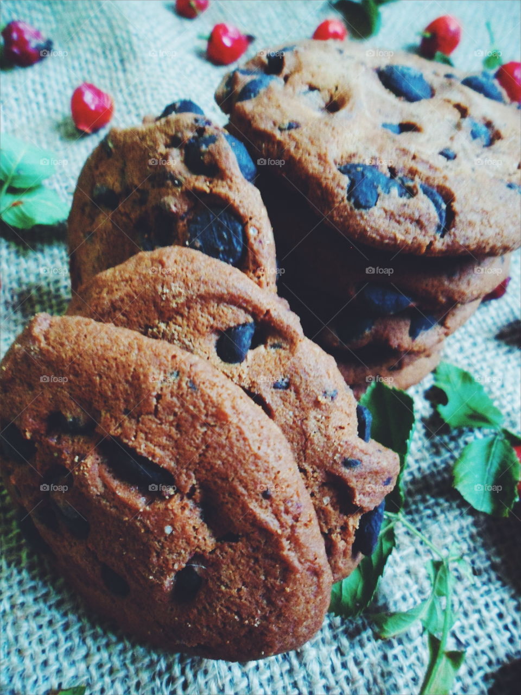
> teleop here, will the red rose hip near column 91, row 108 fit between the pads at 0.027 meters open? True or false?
True.
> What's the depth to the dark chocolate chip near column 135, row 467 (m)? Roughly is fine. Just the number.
0.14
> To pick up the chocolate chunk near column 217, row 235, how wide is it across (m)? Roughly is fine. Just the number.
0.01
